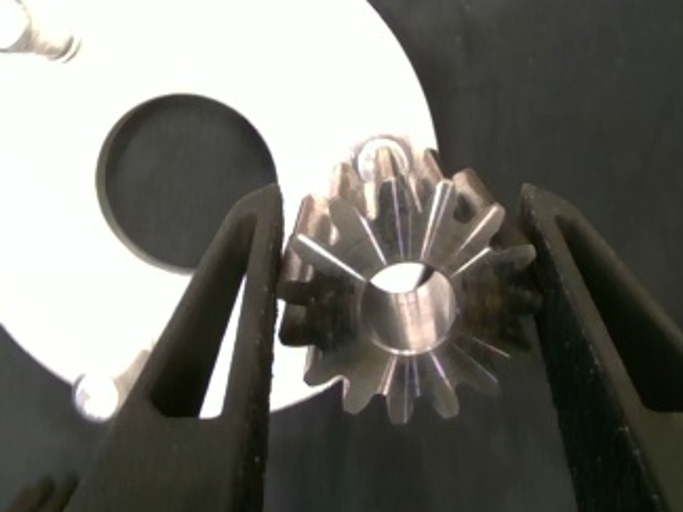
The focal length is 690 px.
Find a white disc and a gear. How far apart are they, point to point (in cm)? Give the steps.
White disc: at (203, 13), depth ≈ 18.0 cm
Gear: at (407, 298), depth ≈ 10.9 cm
Offset in the image plane ≈ 8.3 cm
Depth offset = 18.0 - 10.9 = 7.1 cm
Total distance = √(offset in the image plane² + depth offset²) = √(8.3² + 7.1²) = 10.9 cm
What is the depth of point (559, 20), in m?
0.183
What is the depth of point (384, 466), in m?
0.212
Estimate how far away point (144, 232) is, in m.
0.198
